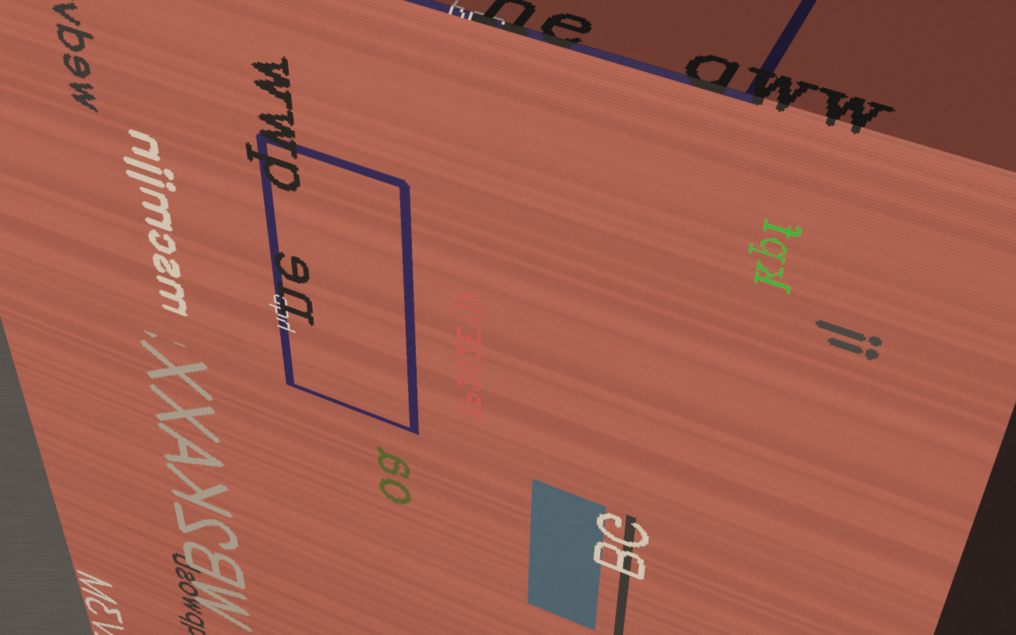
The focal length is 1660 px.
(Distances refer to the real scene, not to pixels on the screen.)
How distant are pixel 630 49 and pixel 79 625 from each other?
13.19 inches

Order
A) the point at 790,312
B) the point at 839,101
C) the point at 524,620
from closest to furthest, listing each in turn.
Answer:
the point at 839,101 < the point at 790,312 < the point at 524,620

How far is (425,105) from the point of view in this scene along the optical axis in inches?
9.87

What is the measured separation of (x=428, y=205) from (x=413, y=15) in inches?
1.42

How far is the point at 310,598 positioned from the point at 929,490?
0.521 ft

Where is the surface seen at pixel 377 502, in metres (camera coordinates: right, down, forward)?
(-0.026, 0.037, 0.329)

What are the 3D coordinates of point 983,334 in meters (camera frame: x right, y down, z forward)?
(0.066, 0.002, 0.232)

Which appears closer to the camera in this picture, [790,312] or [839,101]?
[839,101]

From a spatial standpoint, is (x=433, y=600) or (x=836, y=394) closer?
(x=836, y=394)

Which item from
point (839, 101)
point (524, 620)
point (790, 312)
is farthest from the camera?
point (524, 620)

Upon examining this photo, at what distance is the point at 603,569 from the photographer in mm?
310

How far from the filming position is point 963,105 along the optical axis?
222 mm

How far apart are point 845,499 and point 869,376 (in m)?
0.03

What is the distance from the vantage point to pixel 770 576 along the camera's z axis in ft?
0.95

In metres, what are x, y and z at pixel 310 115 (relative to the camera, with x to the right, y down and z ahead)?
(-0.031, -0.032, 0.263)

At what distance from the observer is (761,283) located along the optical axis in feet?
0.80

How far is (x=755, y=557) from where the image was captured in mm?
288

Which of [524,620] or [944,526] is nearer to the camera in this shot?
[944,526]

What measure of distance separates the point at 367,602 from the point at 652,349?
0.12m

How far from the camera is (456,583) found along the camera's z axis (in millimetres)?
336

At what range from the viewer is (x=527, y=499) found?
1.004 ft

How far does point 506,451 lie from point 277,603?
0.10m

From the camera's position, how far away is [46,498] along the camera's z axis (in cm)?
53.5
